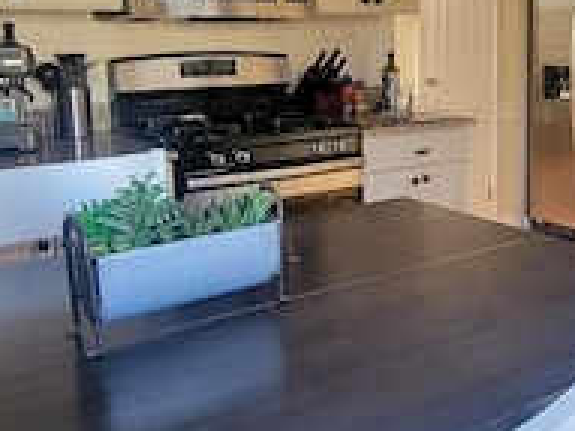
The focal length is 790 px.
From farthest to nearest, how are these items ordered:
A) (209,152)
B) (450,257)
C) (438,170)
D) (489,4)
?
(489,4)
(438,170)
(209,152)
(450,257)

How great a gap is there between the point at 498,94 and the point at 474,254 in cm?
315

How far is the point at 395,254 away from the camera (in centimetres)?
147

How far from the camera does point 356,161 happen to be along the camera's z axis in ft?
10.5

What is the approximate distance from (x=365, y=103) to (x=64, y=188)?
218 centimetres

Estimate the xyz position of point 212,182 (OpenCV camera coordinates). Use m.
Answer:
(-0.23, -0.12, 2.89)

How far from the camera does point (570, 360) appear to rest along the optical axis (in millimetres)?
983

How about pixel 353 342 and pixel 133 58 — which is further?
pixel 133 58

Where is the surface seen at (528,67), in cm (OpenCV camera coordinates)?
(136, -83, 428)

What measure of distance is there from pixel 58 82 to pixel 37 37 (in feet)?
0.59

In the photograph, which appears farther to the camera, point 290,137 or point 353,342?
point 290,137

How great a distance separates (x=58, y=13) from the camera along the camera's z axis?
309 centimetres

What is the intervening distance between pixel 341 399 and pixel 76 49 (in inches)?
99.1

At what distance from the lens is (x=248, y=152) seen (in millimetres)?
2932

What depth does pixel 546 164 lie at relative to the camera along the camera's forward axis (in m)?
4.26

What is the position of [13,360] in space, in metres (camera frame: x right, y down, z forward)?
(-0.33, 0.18, 1.14)

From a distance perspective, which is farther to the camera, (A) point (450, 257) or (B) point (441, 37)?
(B) point (441, 37)

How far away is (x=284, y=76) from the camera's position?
354 cm

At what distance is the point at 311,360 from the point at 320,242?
0.55 m

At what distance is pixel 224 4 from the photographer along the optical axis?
10.3ft

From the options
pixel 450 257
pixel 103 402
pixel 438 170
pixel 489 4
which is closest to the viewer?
pixel 103 402

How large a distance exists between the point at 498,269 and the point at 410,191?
204 cm

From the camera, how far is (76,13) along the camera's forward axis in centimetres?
312
